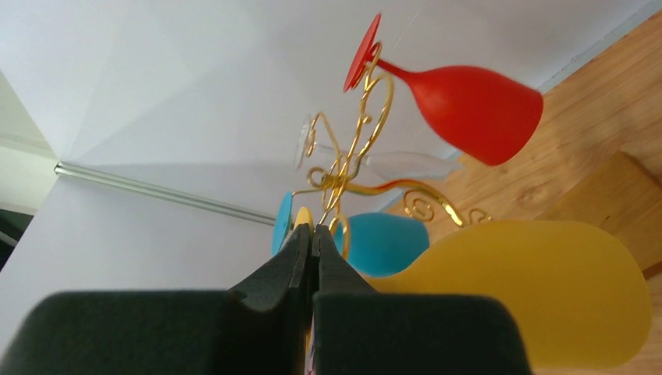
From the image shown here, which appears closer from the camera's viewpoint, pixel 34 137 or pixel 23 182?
pixel 34 137

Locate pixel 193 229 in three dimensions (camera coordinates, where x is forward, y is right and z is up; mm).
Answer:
(1068, -427, -139)

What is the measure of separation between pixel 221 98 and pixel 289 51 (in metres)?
0.201

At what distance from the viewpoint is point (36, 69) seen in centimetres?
67.3

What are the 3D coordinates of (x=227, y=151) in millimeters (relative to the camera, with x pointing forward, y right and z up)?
(848, -254, 87)

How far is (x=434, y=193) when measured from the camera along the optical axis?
35.5 cm

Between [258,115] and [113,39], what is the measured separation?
28.2 centimetres

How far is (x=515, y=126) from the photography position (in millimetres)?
298

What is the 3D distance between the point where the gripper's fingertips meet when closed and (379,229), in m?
0.258

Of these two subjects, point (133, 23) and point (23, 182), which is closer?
point (133, 23)

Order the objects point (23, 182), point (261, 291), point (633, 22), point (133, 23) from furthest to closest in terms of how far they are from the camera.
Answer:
point (23, 182)
point (133, 23)
point (633, 22)
point (261, 291)

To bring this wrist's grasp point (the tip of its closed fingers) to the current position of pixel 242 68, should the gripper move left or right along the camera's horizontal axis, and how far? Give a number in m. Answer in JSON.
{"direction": "left", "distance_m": 0.148}

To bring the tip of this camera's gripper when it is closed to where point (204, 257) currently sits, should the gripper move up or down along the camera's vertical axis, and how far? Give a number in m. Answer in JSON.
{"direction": "down", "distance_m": 0.205}

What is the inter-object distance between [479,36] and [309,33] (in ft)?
0.830

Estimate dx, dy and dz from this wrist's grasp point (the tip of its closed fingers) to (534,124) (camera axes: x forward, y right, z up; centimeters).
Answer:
(14.7, 18.9, 7.4)

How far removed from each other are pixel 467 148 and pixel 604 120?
9.06 inches

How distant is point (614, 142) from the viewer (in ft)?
1.297

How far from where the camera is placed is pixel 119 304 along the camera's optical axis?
3.3 cm

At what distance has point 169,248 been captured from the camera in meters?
1.020

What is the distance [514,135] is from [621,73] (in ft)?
0.794

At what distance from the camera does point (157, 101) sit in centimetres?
71.6

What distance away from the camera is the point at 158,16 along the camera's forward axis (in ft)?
1.743

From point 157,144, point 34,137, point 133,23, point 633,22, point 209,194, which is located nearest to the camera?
point 633,22

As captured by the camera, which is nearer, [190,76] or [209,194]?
[190,76]

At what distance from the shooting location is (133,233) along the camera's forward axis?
999 mm

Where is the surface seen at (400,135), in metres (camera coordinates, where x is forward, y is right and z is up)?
(0.707, 0.153, 0.105)

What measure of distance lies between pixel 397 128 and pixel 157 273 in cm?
80.3
